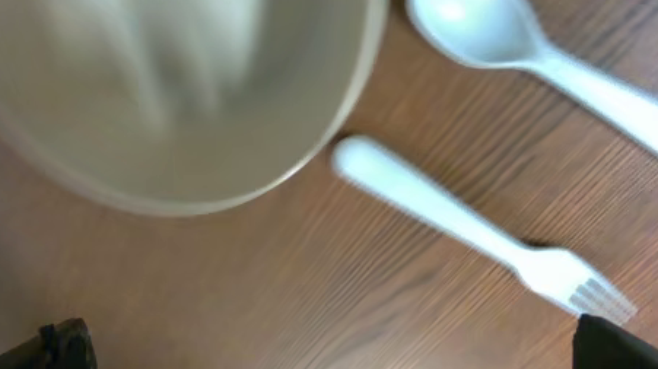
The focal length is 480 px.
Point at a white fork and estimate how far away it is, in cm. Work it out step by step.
Pixel: (553, 273)
Endpoints: (339, 144), (630, 317)
Size in pixels = √((630 - 339)² + (317 - 144)²) = 339 px
Real size ≈ 17.2 cm
Depth = focal length × real size / size in pixels = 480 × 17.2 / 339 = 24.4 cm
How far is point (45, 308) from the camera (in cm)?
33.0
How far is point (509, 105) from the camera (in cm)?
21.0
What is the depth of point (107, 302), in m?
0.314
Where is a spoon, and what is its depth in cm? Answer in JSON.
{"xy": [473, 15], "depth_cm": 19.1}
